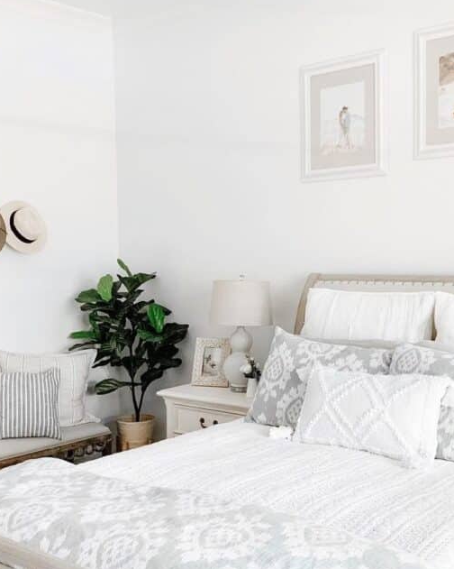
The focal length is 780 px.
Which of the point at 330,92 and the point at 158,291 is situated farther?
the point at 158,291

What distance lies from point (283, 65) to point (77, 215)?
57.5 inches

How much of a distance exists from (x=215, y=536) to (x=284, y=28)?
2.85m

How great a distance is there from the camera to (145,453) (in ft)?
8.64

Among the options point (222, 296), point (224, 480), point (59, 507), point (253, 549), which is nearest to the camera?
point (253, 549)

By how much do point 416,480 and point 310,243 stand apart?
69.4 inches

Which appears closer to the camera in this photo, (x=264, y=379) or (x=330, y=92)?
(x=264, y=379)

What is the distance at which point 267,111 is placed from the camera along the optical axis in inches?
154

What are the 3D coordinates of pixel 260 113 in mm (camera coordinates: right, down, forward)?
(172, -868, 3953)

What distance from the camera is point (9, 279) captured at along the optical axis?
4120 mm

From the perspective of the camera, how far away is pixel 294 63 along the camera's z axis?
380 centimetres

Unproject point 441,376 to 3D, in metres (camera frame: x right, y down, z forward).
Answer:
(0.70, 0.30, 2.53)

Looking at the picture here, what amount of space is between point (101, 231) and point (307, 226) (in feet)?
4.55

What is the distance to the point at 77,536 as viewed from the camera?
171 centimetres

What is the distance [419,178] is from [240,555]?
88.6 inches

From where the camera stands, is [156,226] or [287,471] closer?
[287,471]

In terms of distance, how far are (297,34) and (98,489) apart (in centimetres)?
258

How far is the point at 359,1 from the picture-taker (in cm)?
354

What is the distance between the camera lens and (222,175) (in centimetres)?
413

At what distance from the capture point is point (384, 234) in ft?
11.5

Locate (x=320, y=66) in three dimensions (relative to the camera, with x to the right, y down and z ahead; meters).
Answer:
(0.44, -1.03, 3.69)

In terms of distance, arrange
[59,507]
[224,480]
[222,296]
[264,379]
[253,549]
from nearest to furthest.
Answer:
[253,549]
[59,507]
[224,480]
[264,379]
[222,296]

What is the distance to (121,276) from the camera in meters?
4.51
